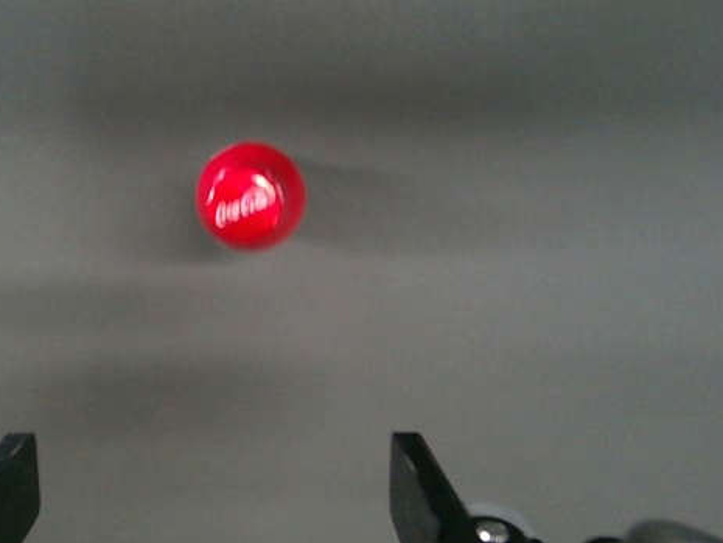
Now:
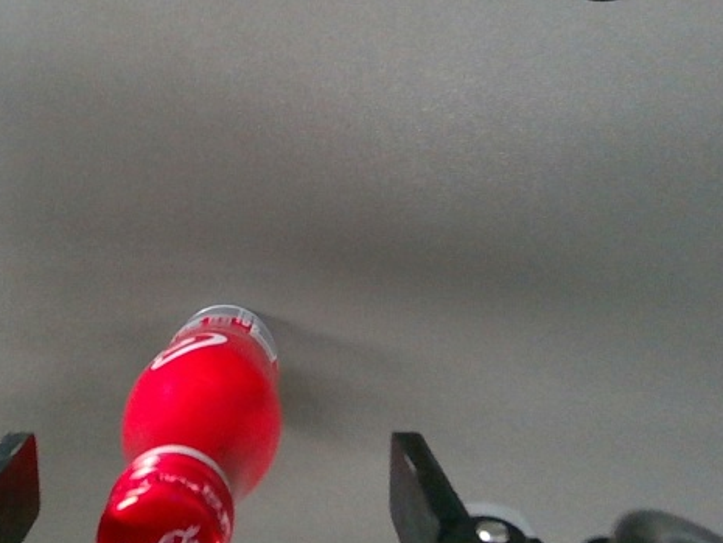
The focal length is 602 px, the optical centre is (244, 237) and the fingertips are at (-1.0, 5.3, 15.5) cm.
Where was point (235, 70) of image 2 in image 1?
out of view
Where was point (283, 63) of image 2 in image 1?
out of view
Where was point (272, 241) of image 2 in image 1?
[285, 97]
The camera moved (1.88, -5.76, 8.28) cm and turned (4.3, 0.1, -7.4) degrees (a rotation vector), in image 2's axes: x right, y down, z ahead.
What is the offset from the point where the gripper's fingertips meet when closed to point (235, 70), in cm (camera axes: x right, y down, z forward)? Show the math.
In image 1: out of view, so can't triangulate
Depth by eye ~ 30.3 cm
Right of the camera = (x - centre x) * depth / focal length = (235 - 244) * 30.3 / 602 = -0.5 cm
Down from the camera = (y - centre y) * depth / focal length = (70 - 237) * 30.3 / 602 = -8.4 cm
From the fingertips = (right, down, depth) - fingertips = (-0.5, -8.4, 30.3) - (-1.0, 5.3, 15.5) = (0.5, -13.7, 14.8) cm
Between the fingers? no
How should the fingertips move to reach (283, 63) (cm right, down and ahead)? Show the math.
In image 1: out of view, so can't triangulate
Depth by eye ~ 30.2 cm
Right of the camera = (x - centre x) * depth / focal length = (283 - 244) * 30.2 / 602 = 2.0 cm
Down from the camera = (y - centre y) * depth / focal length = (63 - 237) * 30.2 / 602 = -8.7 cm
From the fingertips = (right, down, depth) - fingertips = (2.0, -8.7, 30.2) - (-1.0, 5.3, 15.5) = (3.0, -14.0, 14.7) cm
Between the fingers? no
